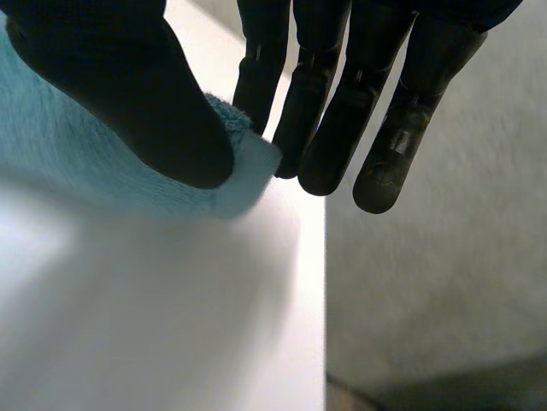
shallower of the spot at 45,318 and the spot at 444,187 - The spot at 45,318
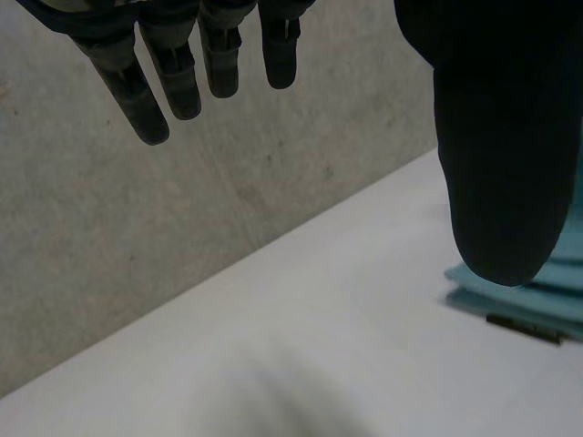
shallower of the spot at 312,321 and the spot at 302,286 - The spot at 312,321
